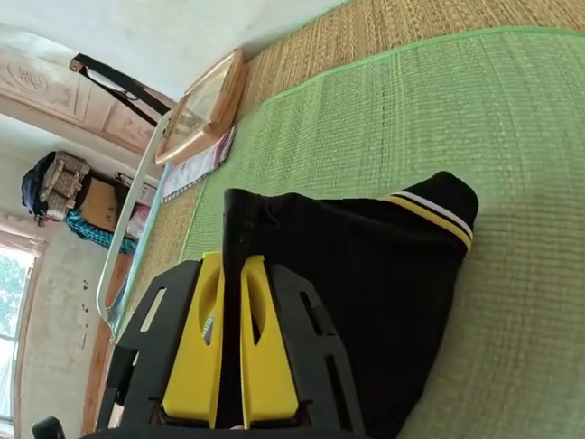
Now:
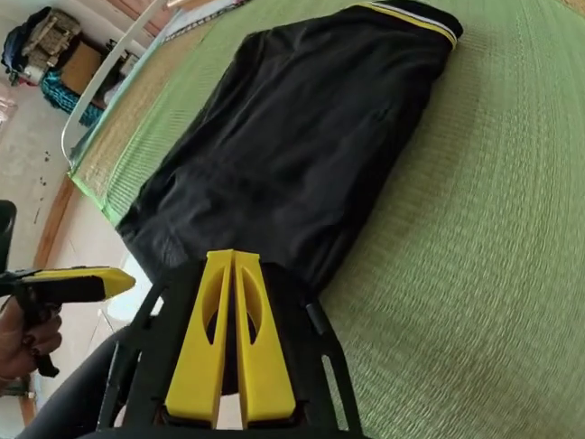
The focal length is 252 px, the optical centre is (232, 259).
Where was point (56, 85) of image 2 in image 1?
[79, 223]
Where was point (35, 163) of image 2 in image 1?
[75, 291]
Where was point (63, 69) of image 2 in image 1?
[82, 207]
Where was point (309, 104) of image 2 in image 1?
hidden
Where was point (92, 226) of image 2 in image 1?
hidden
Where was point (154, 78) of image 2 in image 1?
[165, 253]
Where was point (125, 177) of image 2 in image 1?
hidden
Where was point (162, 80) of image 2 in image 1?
[172, 260]
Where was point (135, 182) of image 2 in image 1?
hidden
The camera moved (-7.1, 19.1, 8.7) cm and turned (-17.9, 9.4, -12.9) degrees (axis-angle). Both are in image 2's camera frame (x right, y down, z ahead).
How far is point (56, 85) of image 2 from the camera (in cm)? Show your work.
Match in image 1: (79, 223)
Lens distortion: too large to triangulate
Depth ≈ 146.3 cm
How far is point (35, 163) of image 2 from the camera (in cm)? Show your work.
Match in image 1: (75, 291)
Lens distortion: too large to triangulate
Depth ≈ 210.4 cm
